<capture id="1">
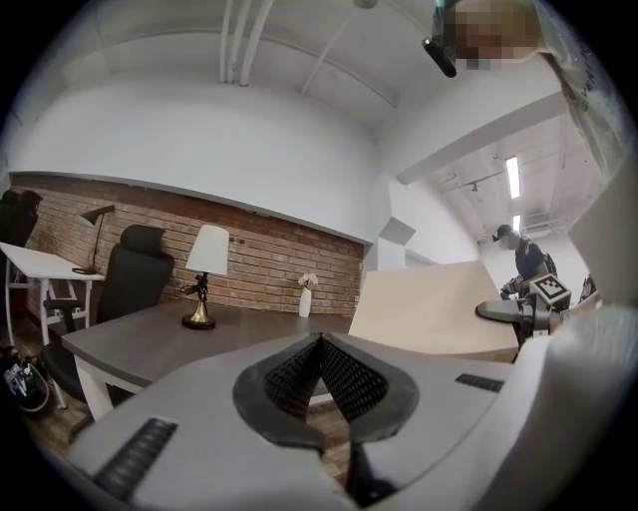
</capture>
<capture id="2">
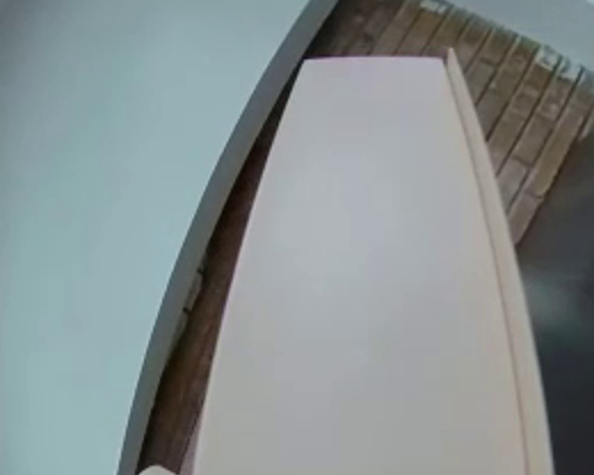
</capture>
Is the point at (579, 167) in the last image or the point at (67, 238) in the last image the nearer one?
the point at (579, 167) in the last image
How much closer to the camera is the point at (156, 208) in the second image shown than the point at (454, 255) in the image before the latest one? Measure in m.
1.46 metres
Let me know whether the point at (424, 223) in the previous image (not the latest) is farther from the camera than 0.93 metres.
yes
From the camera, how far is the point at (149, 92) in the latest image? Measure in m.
0.94 metres
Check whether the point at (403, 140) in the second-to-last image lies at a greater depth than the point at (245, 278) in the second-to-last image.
yes
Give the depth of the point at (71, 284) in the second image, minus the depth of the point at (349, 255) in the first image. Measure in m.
-0.37 metres
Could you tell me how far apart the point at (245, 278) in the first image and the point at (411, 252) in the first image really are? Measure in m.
1.74 metres
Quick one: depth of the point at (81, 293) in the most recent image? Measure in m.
1.00 metres
